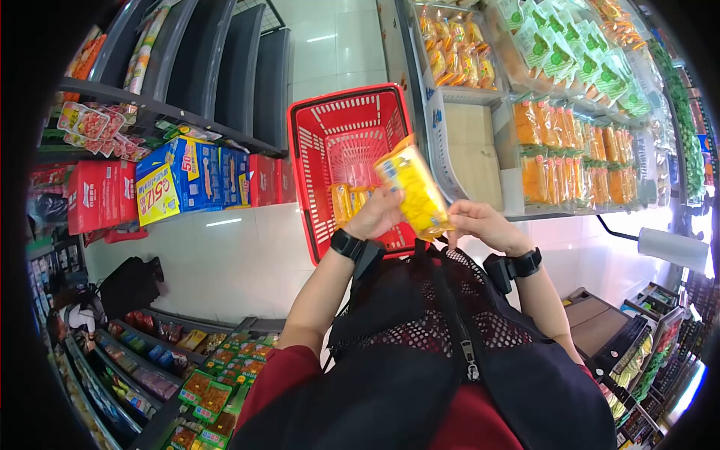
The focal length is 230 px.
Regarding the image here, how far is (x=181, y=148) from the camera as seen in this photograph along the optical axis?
46.2 cm

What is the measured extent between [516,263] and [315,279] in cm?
32.7

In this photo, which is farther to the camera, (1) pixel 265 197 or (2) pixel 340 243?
(1) pixel 265 197

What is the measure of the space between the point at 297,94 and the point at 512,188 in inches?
59.86

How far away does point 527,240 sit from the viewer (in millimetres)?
298

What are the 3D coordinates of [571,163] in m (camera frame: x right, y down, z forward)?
(0.481, -0.176, 0.406)

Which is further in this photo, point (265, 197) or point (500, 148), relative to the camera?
point (265, 197)

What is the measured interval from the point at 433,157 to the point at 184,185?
721mm

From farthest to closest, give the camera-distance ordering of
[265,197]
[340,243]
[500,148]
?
[265,197]
[500,148]
[340,243]

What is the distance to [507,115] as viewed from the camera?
0.452 m

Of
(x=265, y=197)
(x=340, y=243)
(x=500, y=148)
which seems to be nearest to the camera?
(x=340, y=243)

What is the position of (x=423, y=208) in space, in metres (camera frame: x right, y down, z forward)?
(0.065, -0.037, 0.327)

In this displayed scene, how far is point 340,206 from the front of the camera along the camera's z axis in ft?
2.492

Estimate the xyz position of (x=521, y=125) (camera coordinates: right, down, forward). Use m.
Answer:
(0.334, -0.254, 0.419)

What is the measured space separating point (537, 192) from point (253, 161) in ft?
3.439

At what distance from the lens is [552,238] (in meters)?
1.489

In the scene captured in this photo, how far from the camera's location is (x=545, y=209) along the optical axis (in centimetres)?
44.5

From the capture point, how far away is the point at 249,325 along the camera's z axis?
1.401 meters

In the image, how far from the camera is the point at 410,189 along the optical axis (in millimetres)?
322

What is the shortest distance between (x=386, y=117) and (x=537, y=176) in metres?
0.513

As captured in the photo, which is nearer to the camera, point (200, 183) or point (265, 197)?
point (200, 183)

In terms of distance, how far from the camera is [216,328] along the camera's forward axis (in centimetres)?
137.8

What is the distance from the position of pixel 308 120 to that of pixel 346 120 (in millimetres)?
126
